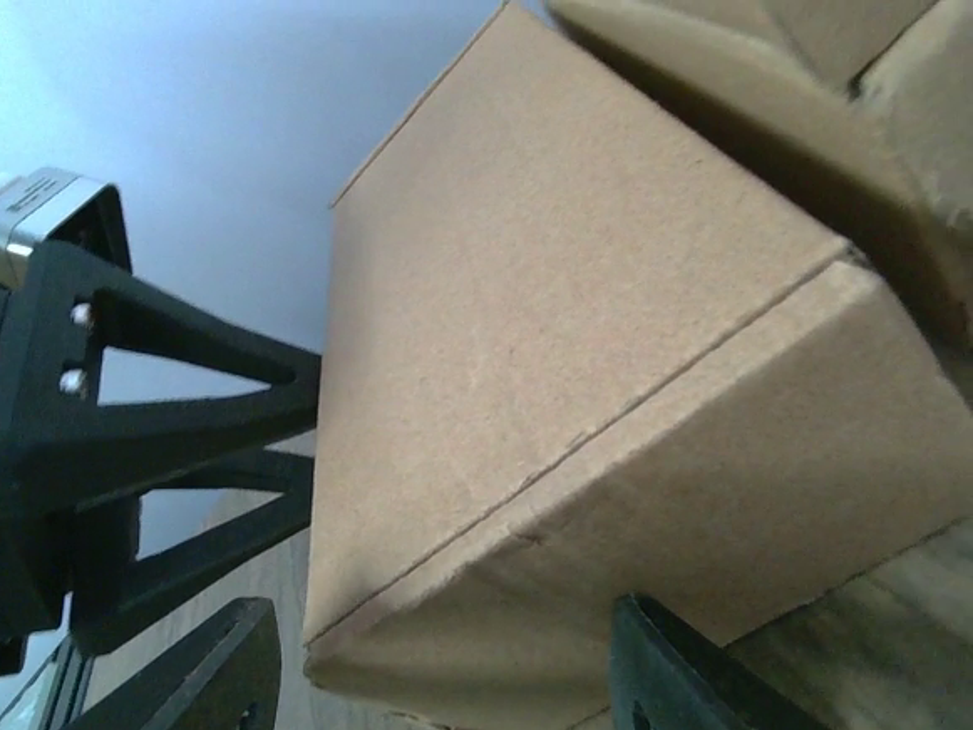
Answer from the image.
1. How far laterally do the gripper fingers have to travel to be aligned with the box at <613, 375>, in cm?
Right: 2.1 cm
